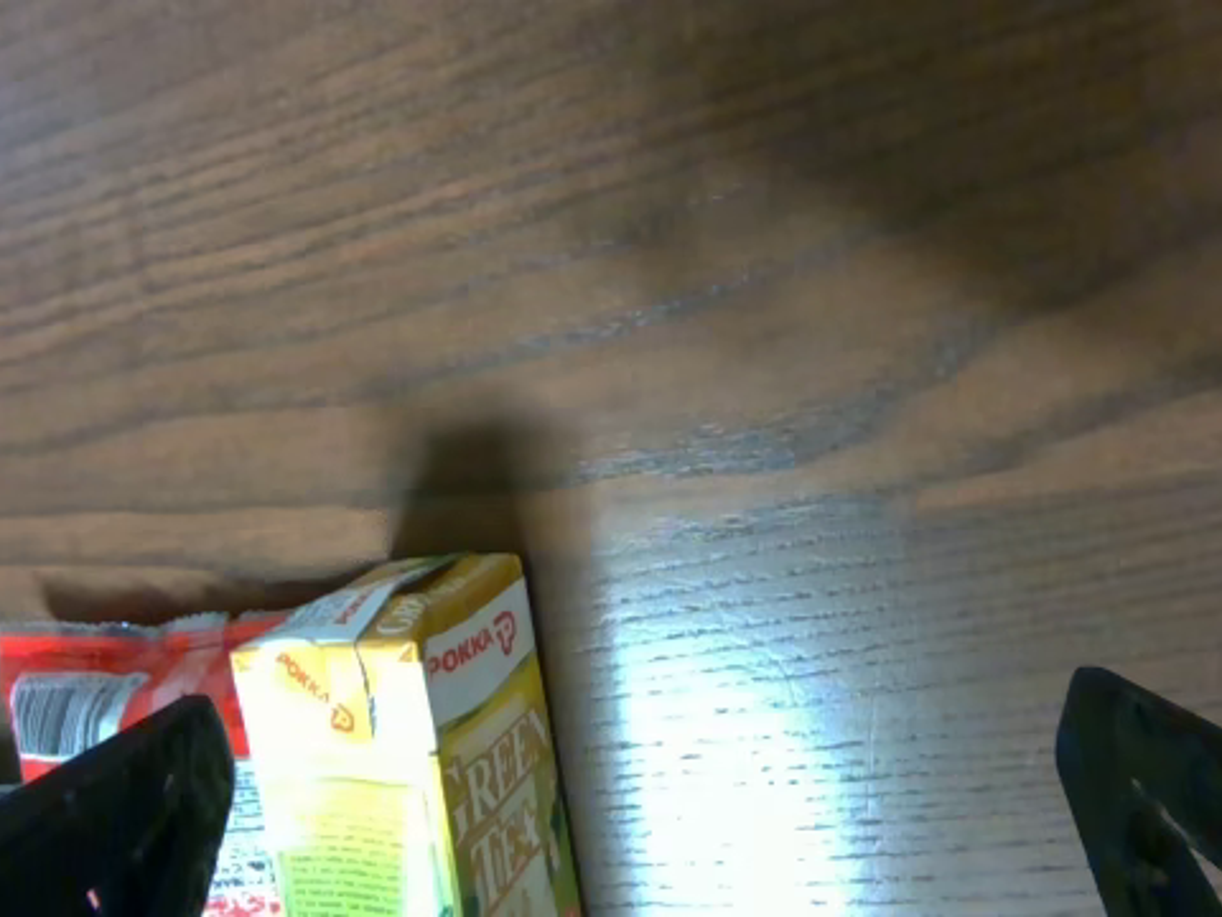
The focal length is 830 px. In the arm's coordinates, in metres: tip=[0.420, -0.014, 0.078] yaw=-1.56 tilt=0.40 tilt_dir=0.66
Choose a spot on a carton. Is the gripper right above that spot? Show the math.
Carton: pixel (390, 691)
Where the gripper would land: (725, 571)
Gap right in the image ≈ -0.050 m
Gap up in the image ≈ -0.011 m
Image right, in the arm's axes = (cos(yaw), sin(yaw)) = (cos(-1.56), sin(-1.56)) = (0.011, -1.000)
Image up, in the arm's axes = (-sin(yaw), cos(yaw)) = (1.000, 0.011)
Move = gap right × image right + gap up × image up = -0.050 × (0.011, -1.000) + (-0.011) × (1.000, 0.011) = (-0.012, 0.050) m
Target = tip + move = (0.420, -0.014) + (-0.012, 0.050) = (0.408, 0.036) m
Distance to move = √((-0.012)² + 0.050²) = 0.051 m
Lined up (within 0.02 m)? 0.051 ≥ 0.02, so no
